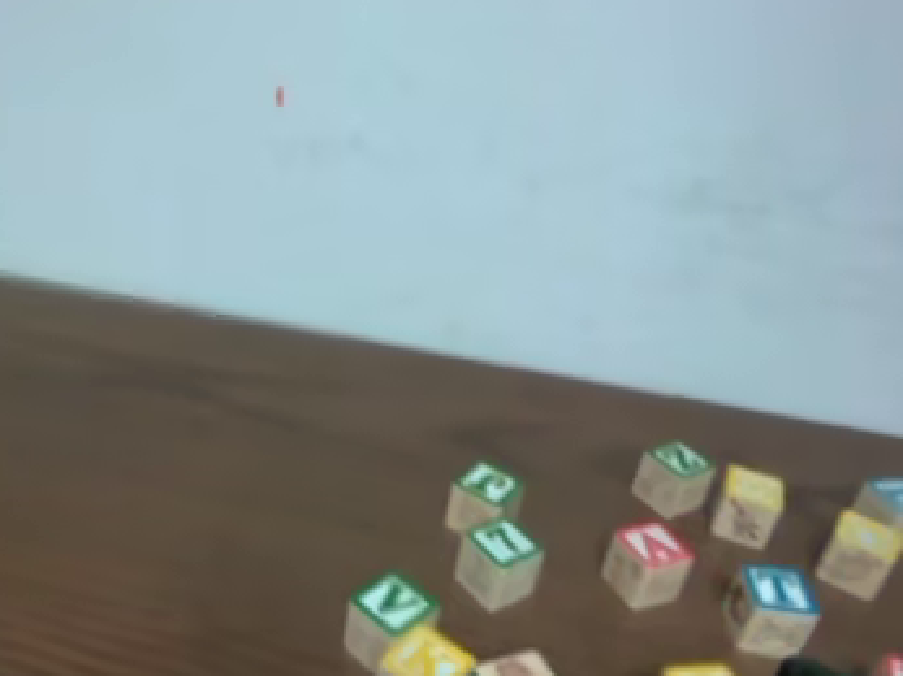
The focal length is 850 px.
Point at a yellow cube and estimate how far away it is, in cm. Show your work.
Position in the image: (753, 490)
Endpoints: (740, 541), (760, 474)
Size in pixels = sqrt((760 - 740)^2 + (541 - 474)^2) = 70 px
True size: about 4.0 cm
Distance from the camera = focal length * true size / size in pixels = 850 * 4.0 / 70 = 48.6 cm
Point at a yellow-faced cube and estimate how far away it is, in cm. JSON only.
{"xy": [425, 669], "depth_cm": 34.5}
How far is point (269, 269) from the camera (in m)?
0.633
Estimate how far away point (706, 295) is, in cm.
57.1
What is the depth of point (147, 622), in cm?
39.3
